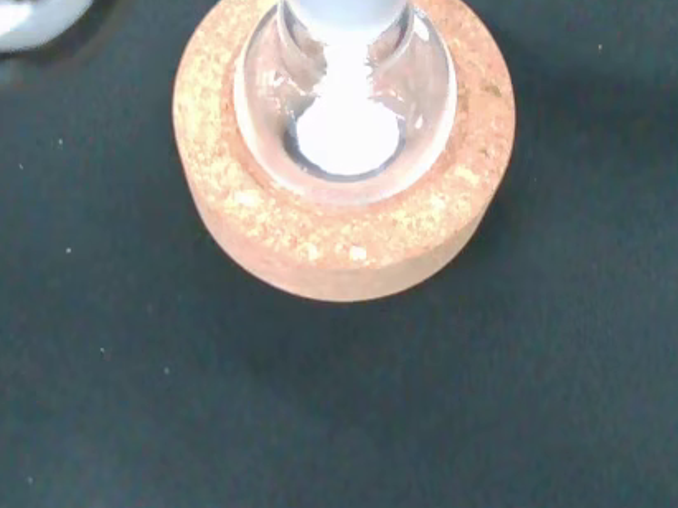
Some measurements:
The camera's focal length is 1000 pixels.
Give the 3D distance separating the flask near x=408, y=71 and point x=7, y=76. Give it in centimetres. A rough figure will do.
~11 centimetres
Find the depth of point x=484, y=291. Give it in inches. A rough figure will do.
Estimated at 10 inches.
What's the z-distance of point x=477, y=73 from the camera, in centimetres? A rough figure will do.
24 centimetres from the camera.
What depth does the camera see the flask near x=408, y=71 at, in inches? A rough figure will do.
Close to 9 inches.
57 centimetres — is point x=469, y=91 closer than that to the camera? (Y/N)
Y
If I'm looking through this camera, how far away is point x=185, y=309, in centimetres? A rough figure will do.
Approximately 25 centimetres.
